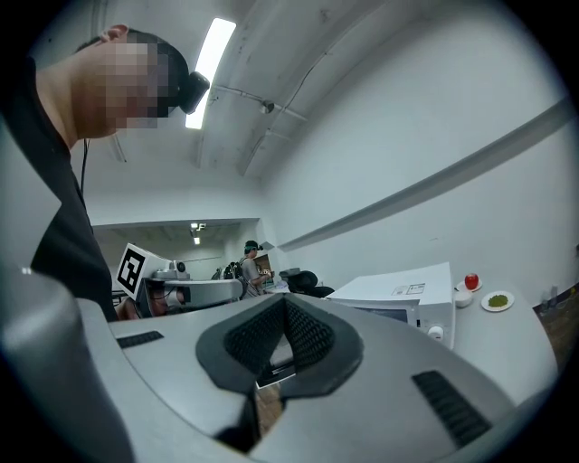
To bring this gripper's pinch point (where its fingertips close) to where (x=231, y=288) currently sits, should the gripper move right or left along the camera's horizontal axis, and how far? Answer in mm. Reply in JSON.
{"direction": "left", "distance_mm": 58}

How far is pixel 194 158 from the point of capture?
2.36 meters

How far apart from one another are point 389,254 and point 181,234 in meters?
5.90

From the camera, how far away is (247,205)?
112.20 inches

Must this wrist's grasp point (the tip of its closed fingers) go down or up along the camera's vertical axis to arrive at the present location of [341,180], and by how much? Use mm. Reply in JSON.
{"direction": "up", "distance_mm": 615}

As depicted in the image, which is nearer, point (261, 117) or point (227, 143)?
point (261, 117)

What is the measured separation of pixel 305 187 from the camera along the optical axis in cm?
201.2

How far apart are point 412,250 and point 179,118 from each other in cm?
348.4

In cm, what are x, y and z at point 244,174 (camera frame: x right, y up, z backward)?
(-96.9, 122.1, -297.3)

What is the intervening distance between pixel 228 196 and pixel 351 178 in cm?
230.0

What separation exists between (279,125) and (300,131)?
369 mm

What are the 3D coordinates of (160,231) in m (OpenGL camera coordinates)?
(-4.568, -0.159, -3.909)

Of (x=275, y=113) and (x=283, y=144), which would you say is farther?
(x=283, y=144)

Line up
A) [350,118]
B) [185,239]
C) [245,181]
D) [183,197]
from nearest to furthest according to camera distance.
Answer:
[350,118] → [183,197] → [245,181] → [185,239]

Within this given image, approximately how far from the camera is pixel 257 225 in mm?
3093

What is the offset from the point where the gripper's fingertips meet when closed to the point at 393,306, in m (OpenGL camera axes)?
(0.310, -0.170, -0.191)

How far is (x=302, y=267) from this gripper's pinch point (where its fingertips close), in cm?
236.7

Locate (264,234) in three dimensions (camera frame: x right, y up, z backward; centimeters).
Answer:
(-45.8, -14.7, -281.4)

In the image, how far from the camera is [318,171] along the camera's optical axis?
5.819 ft

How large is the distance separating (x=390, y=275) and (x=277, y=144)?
265.4 centimetres

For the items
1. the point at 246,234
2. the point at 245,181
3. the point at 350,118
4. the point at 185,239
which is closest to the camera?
the point at 350,118

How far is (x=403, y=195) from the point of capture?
105.8cm

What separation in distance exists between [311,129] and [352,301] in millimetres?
2203

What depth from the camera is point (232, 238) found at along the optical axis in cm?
486.6

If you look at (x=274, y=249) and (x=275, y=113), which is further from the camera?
(x=274, y=249)

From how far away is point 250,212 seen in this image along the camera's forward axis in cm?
284.5

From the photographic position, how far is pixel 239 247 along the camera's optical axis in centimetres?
440.1
